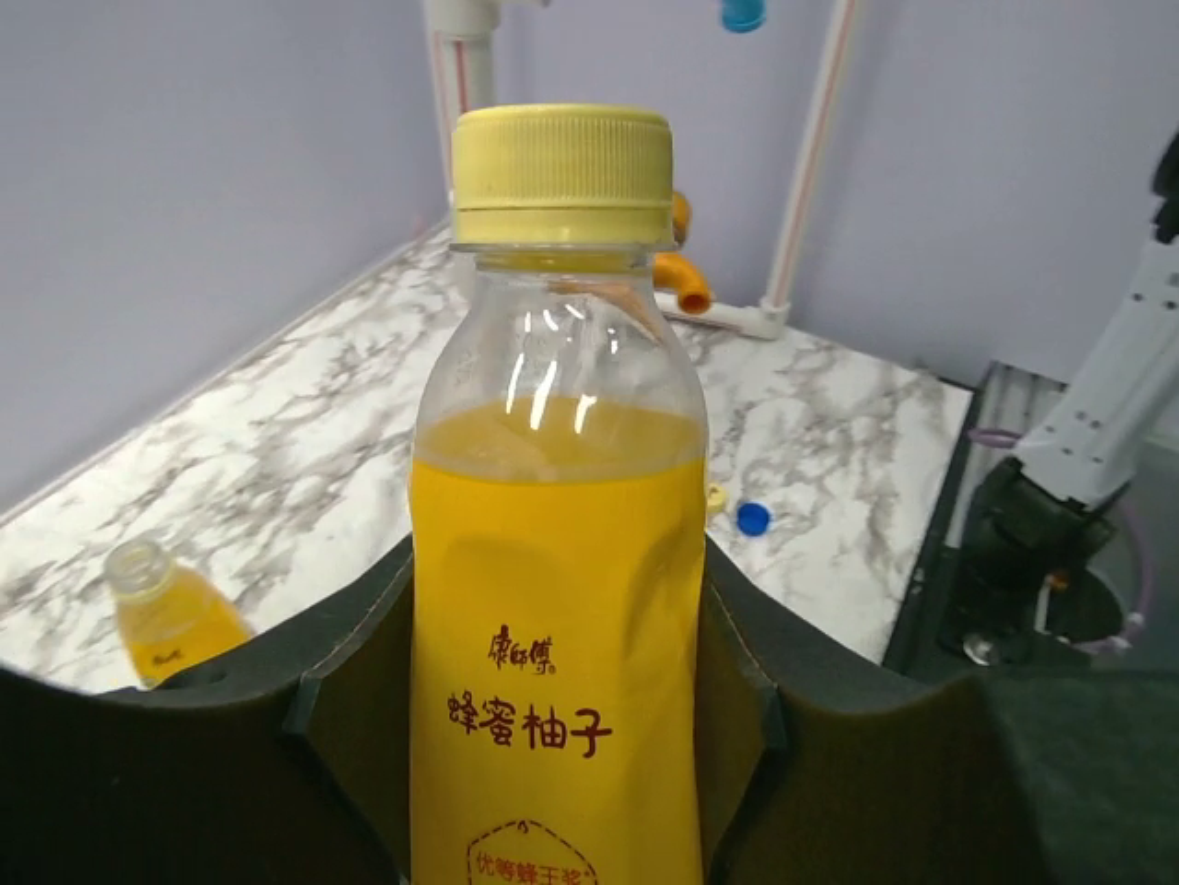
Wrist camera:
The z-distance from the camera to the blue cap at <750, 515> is 26 inches.
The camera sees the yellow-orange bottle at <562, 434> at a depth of 4 inches.
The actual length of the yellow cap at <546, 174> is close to 1 inch.
